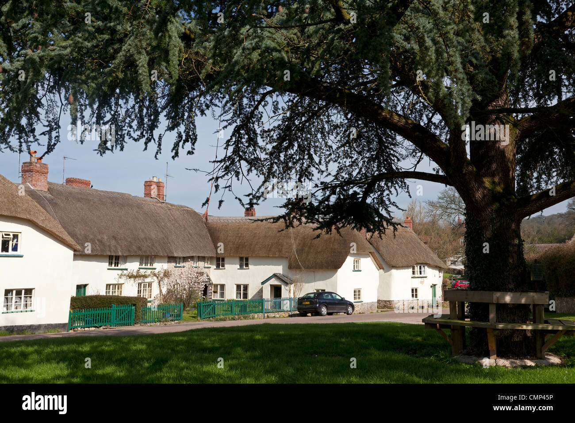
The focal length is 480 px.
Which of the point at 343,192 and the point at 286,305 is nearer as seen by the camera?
the point at 343,192

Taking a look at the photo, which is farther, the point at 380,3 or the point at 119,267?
the point at 119,267

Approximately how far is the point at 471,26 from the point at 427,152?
136 inches

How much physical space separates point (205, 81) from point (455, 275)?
64.1 metres

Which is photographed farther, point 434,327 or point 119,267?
point 119,267

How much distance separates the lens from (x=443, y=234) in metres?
61.7

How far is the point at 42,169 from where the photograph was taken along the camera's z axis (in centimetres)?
3175

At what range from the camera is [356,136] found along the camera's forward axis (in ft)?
39.5

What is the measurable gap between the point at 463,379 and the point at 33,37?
776cm

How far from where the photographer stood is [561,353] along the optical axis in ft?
29.9

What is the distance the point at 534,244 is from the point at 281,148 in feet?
147

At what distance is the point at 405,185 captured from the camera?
40.2 ft

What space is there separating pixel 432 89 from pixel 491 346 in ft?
15.1

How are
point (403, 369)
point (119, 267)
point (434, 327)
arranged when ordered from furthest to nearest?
point (119, 267) → point (434, 327) → point (403, 369)

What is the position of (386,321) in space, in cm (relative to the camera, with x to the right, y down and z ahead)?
(473, 524, 2281)

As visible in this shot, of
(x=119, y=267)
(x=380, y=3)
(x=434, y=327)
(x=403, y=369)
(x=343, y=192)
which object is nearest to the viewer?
(x=380, y=3)

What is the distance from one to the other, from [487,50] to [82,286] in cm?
2952

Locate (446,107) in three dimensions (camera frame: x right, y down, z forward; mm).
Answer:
(2083, -1365, 6270)

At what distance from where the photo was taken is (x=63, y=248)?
25922 millimetres

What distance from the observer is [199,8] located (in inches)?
250

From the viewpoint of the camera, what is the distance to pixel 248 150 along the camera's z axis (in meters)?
10.3

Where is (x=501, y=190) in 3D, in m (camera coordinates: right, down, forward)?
(4.02, -0.39, 8.98)

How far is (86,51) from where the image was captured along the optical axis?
282 inches
